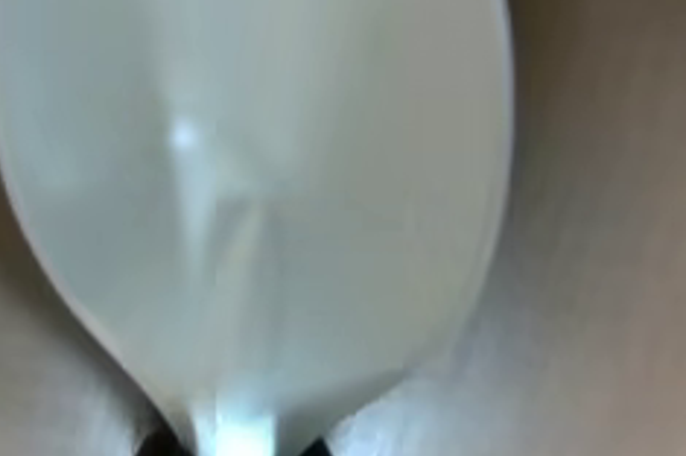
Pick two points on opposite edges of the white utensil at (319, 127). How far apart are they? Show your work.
Physical size ≈ 4.1 cm
Opposite edges: (5, 172), (510, 100)
Size in the image = sqrt((510 - 5)^2 + (172 - 100)^2) = 510 px
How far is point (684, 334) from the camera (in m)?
0.09
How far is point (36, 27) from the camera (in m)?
0.07
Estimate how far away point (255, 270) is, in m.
0.08
